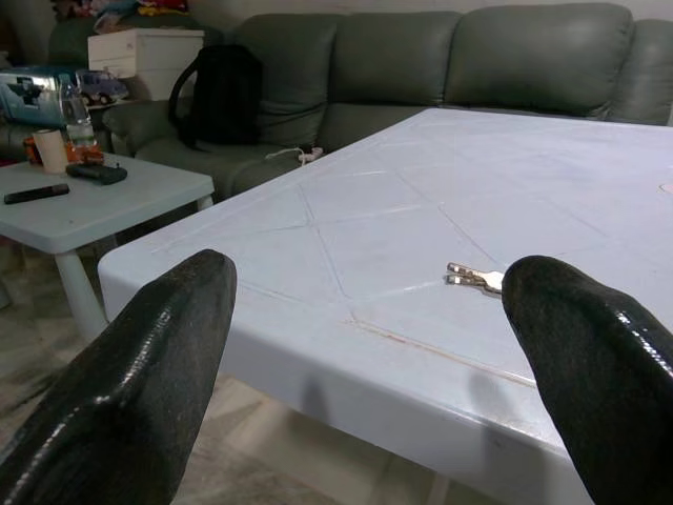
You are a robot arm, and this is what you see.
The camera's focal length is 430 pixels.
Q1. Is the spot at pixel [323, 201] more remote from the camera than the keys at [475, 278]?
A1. yes

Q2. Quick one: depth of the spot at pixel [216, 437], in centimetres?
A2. 100.5

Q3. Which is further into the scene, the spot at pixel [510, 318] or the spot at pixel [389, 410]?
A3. spot at pixel [389, 410]

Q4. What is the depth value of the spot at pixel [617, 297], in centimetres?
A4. 7.3

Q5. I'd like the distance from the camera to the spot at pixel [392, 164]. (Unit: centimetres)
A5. 52.0

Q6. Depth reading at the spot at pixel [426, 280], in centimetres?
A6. 27.6

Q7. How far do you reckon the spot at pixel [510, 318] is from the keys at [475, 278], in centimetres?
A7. 17.1

